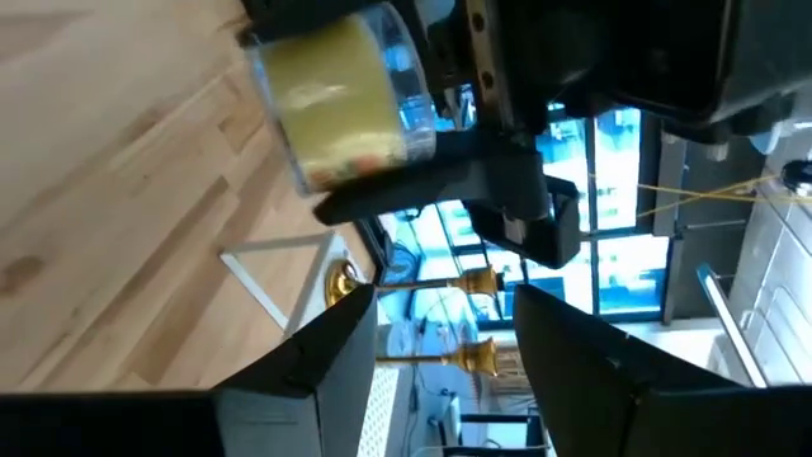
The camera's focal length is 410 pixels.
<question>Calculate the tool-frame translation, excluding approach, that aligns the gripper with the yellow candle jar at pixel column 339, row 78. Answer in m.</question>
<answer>The alignment correction needed for the yellow candle jar at pixel column 339, row 78 in the gripper's frame is 0.031 m to the left and 0.055 m up.</answer>
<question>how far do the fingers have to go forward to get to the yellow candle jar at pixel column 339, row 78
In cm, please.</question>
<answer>2.3 cm more.</answer>
